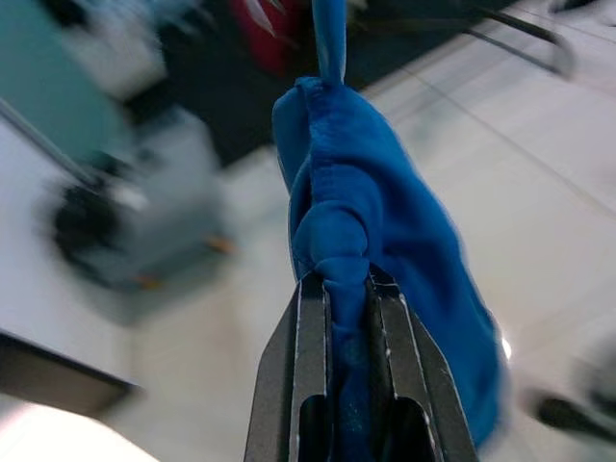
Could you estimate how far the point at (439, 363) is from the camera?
7.2 centimetres or so.
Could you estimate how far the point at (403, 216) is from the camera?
12.2 centimetres or so.
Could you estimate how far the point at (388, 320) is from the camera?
7.9 centimetres or so.
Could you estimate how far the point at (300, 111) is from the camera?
13.1 centimetres or so.
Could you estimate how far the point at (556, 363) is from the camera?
85.9 centimetres or so.
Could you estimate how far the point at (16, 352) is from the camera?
87.5 centimetres or so.
